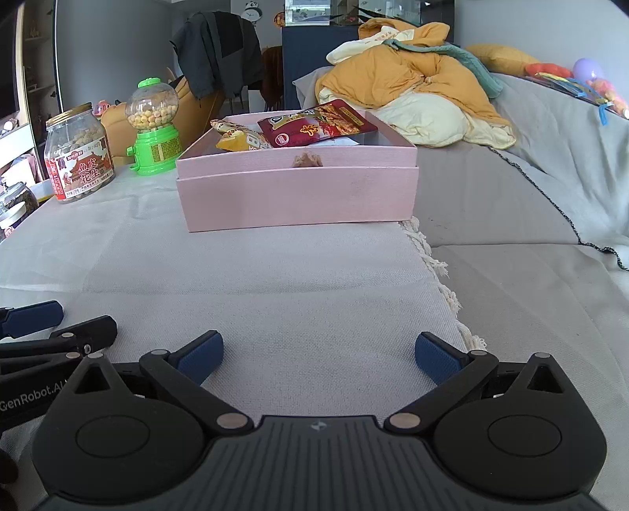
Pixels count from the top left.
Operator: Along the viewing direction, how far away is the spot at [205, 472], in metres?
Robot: 0.039
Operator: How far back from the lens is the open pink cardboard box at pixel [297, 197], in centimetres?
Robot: 22.2
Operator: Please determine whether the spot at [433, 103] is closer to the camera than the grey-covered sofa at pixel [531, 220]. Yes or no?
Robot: No
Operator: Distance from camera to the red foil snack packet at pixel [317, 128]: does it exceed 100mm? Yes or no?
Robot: Yes
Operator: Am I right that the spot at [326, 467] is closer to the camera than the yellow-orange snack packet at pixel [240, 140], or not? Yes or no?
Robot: Yes
